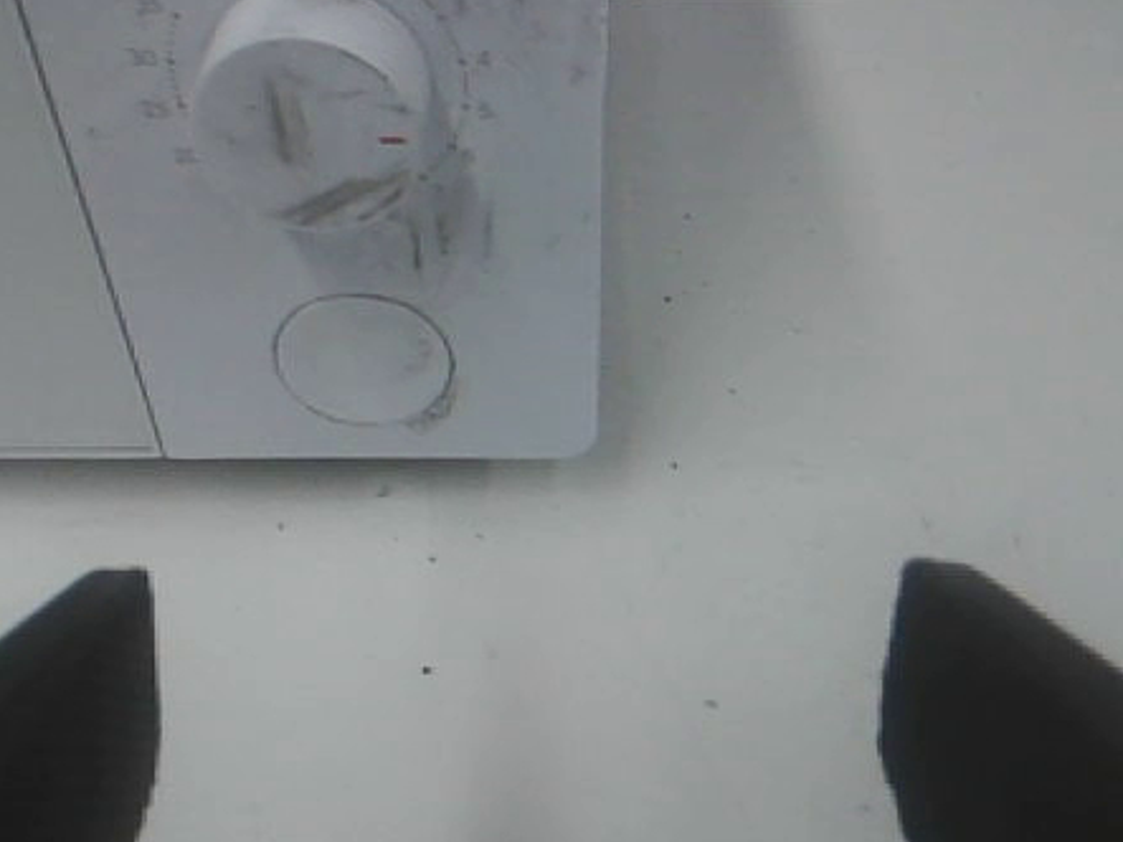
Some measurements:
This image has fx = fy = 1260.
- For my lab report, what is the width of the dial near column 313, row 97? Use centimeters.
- 3.9 cm
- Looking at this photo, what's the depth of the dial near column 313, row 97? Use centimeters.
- 19.5 cm
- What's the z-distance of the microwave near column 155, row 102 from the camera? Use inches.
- 8.5 in
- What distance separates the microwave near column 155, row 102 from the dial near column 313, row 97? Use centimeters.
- 3.7 cm
